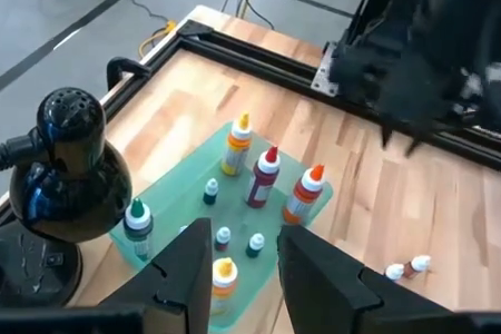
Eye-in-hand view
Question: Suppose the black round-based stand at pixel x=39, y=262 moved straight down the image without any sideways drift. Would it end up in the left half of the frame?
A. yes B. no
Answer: A. yes

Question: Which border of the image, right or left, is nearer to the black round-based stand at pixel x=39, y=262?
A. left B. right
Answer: A. left

